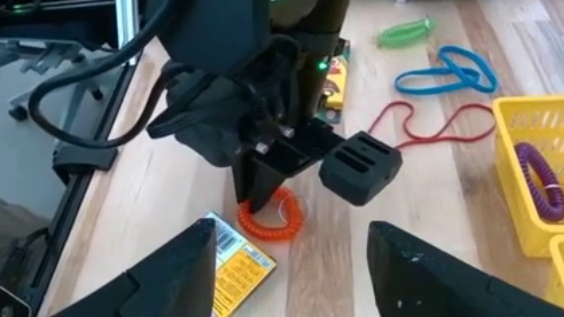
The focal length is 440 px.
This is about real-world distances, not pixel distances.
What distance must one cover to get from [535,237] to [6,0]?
26.35 inches

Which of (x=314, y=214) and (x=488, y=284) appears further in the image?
(x=314, y=214)

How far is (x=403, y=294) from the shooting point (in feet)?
0.286

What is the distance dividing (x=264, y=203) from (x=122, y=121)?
191 mm

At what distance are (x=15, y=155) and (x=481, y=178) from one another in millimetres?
1718

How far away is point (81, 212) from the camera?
36.6 centimetres

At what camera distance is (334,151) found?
0.886ft

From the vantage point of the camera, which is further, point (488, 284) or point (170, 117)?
point (170, 117)

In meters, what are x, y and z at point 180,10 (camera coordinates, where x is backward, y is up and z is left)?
(-0.178, 0.062, 0.042)

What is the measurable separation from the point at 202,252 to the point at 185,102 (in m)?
0.170

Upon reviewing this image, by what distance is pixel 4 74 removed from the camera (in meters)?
1.950

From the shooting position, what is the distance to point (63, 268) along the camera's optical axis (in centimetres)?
33.2

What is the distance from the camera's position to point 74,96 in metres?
1.653

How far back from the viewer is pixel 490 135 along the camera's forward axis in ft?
1.250

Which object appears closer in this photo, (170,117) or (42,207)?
(170,117)

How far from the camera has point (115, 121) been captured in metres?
0.436

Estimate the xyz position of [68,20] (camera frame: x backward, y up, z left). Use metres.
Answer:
(-0.575, 0.189, 0.292)

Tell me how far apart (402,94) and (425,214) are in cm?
13.6

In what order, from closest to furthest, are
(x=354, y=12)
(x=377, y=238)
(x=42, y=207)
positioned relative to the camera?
(x=377, y=238) < (x=354, y=12) < (x=42, y=207)

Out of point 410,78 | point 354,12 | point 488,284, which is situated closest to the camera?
point 488,284

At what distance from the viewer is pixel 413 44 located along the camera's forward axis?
470mm

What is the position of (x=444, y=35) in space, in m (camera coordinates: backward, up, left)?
(-0.475, 0.131, -0.171)

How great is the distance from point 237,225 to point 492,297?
11.25 inches
